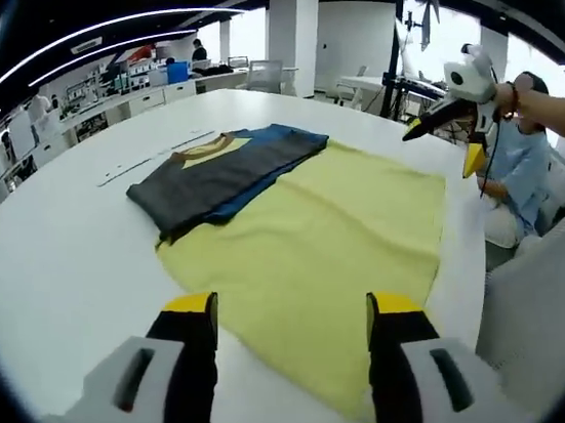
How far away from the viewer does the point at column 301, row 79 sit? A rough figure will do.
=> 392 centimeters
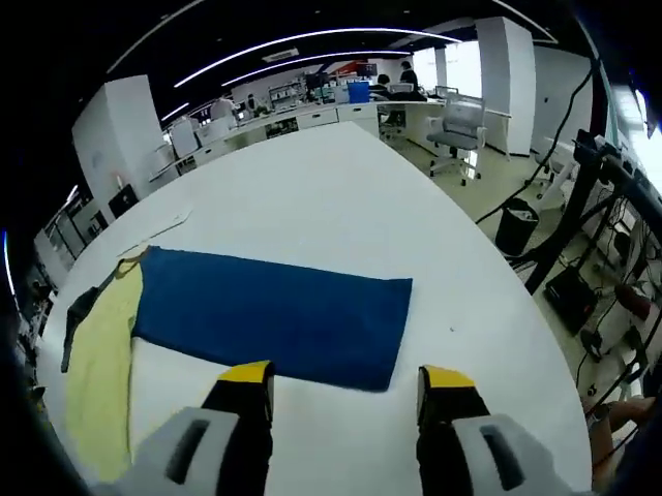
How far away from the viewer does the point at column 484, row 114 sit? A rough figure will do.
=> 149 centimeters
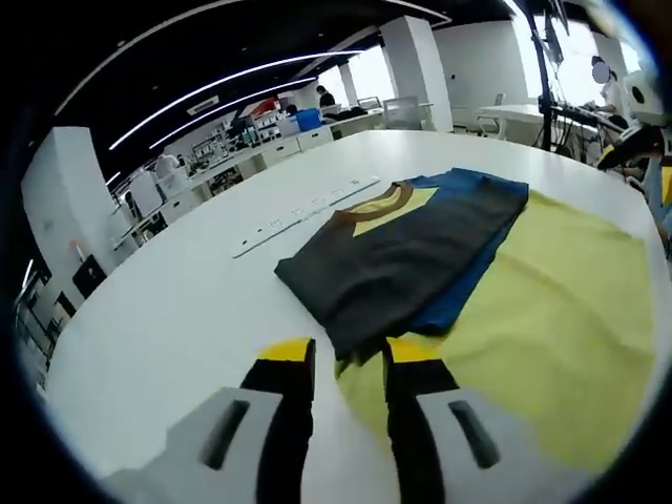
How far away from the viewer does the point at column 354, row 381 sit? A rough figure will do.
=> 13 centimeters
